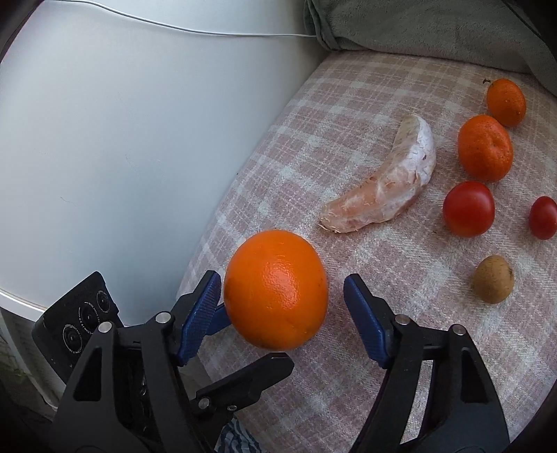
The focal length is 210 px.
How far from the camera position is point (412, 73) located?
135 millimetres

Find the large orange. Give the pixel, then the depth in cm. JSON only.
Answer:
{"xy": [275, 289], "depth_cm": 10.1}

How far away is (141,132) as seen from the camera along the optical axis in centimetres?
17.2

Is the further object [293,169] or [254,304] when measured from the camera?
[293,169]

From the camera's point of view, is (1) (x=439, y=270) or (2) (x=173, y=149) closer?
(1) (x=439, y=270)

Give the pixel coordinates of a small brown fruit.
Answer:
(493, 284)

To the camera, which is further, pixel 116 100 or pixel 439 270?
pixel 116 100

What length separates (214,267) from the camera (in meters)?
0.217

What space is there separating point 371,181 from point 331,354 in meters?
0.114

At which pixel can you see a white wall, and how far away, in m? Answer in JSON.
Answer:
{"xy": [122, 139], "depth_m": 0.162}

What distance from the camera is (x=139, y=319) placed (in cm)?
27.7

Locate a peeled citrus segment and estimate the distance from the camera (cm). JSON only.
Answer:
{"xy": [386, 185], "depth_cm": 10.9}

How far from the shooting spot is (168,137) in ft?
0.631

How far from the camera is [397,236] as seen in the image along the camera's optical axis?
0.118 meters

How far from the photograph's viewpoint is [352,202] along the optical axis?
0.123 m

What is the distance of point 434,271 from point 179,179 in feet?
0.824

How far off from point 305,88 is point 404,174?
0.180 m

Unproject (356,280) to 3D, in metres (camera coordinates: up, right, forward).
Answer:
(-0.031, 0.039, 0.101)

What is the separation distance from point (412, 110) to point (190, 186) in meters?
0.241

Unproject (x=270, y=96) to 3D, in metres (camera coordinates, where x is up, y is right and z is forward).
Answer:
(0.152, -0.011, 0.231)

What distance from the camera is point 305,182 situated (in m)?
0.177
